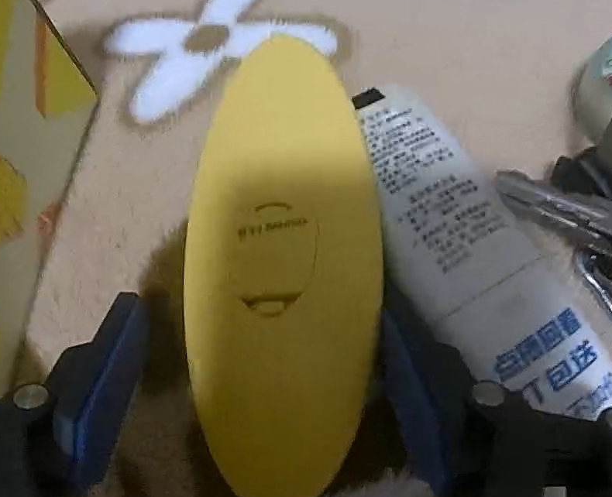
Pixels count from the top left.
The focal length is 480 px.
I'm checking: point <5, 77> further than 0.2m from the camera? Return a boolean.
Answer:
False
In this image, which is closer: point <579, 223> or point <583, 25>?
Answer:
Point <579, 223>
So how far away from us is point <295, 203> in this picture (metres)?
Answer:
0.108m
